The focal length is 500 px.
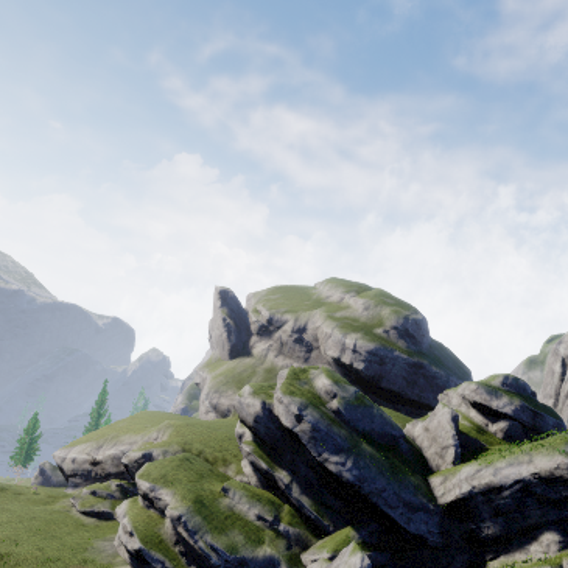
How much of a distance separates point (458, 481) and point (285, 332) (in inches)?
1598

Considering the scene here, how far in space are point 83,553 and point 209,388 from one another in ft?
107

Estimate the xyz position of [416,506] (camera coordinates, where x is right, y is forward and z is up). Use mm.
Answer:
(8928, 33765, -14820)

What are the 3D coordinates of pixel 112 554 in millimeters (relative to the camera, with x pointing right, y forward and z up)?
(-11970, 37282, -19129)

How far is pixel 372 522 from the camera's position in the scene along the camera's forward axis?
3610 centimetres

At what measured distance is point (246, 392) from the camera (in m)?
43.0

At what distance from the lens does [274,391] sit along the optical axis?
44034 mm

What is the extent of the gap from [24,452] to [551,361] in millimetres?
82426

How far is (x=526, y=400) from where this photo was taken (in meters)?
41.9

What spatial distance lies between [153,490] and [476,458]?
78.4 feet

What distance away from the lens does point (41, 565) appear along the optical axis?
34.4 meters

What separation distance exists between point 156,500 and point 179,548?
4.09 meters

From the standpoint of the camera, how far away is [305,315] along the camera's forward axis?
72.0 metres

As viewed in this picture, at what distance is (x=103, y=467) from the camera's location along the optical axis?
173 ft

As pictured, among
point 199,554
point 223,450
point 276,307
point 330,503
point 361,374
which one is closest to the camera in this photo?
point 199,554

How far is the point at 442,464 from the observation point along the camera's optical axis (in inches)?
1468

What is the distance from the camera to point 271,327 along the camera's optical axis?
7445cm

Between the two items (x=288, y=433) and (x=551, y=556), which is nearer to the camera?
(x=551, y=556)

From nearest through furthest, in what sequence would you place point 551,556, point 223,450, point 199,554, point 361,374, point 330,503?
point 551,556 → point 199,554 → point 330,503 → point 223,450 → point 361,374

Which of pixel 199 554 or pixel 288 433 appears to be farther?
pixel 288 433

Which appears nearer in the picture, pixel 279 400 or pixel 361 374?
pixel 279 400

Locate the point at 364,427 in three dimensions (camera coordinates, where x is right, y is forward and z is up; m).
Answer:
(6.20, 37.86, -10.74)

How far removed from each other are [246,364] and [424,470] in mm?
37996
